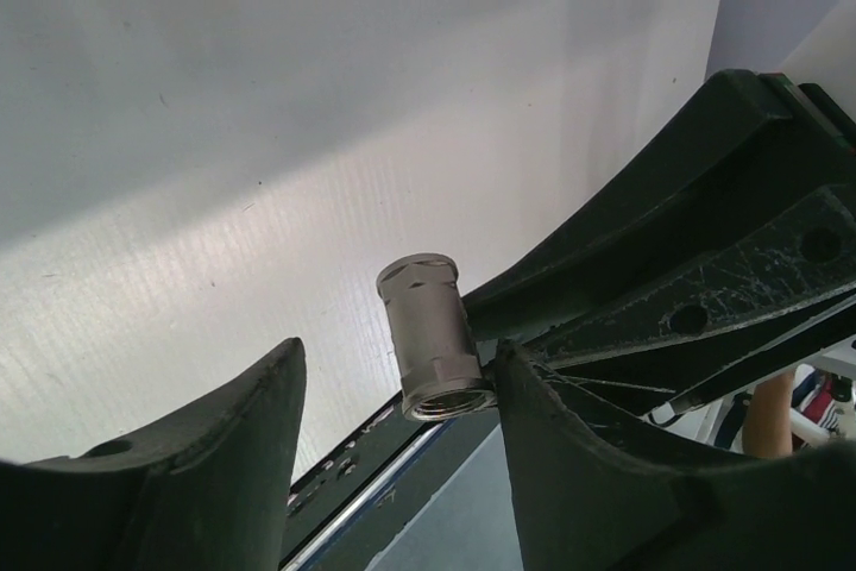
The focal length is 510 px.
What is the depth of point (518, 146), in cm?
34.5
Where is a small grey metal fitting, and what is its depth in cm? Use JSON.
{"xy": [446, 387], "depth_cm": 13.3}
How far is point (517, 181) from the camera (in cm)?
35.7
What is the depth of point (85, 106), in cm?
15.6
